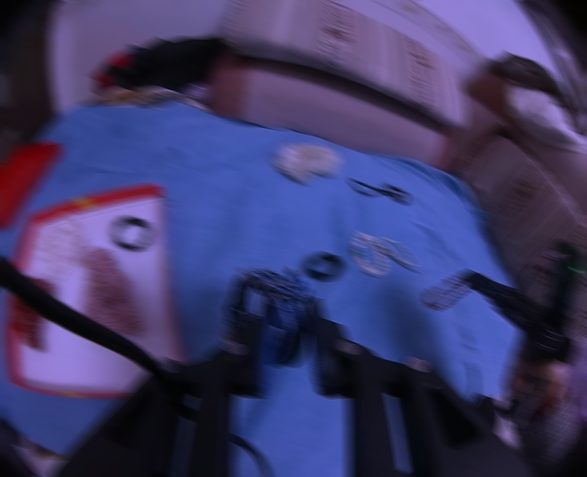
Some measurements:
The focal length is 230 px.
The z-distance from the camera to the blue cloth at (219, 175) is 35.2 cm.
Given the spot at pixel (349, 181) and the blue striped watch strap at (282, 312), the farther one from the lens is the spot at pixel (349, 181).
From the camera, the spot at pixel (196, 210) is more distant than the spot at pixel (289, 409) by 11.2 cm.
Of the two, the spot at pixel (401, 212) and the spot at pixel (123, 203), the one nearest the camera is the spot at pixel (123, 203).
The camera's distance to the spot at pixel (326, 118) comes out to 52.1 cm.
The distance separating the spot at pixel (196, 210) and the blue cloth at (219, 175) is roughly 8.5 cm.
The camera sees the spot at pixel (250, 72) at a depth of 42.8 cm.
